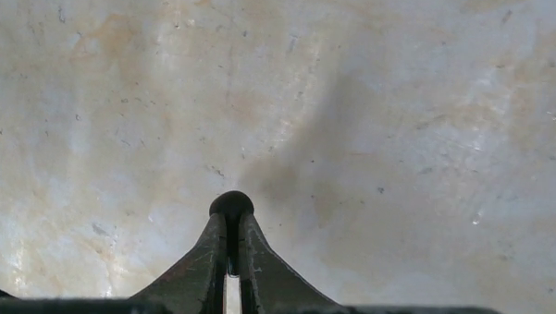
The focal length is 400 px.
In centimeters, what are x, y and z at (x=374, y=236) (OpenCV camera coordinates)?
(4.0, 3.3, 16.9)

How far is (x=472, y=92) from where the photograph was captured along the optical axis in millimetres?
145

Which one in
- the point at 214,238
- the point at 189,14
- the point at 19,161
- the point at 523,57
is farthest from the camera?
the point at 19,161

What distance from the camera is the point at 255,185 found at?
17.5cm

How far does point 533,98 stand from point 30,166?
22.8cm

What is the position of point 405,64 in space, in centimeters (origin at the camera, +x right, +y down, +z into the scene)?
(4.5, -3.3, 14.8)

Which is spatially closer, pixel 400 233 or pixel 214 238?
pixel 214 238

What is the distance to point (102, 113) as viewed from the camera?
0.18 m

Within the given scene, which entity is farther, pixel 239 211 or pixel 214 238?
pixel 239 211

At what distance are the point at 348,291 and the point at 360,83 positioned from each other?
0.298 feet

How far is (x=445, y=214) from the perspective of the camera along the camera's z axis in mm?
159

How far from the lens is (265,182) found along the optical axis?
17.3 centimetres

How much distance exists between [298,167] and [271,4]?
65 mm

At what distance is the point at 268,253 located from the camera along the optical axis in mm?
102

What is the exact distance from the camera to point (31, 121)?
194 mm

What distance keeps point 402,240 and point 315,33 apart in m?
0.09

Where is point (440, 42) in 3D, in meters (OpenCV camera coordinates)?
(0.056, -0.039, 0.143)

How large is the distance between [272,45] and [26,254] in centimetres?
19.0

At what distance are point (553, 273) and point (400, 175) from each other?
6.7 centimetres

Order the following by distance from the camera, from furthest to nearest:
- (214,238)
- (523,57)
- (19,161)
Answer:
(19,161) → (523,57) → (214,238)

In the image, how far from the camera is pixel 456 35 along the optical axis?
0.14 metres

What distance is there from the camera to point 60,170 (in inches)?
7.81
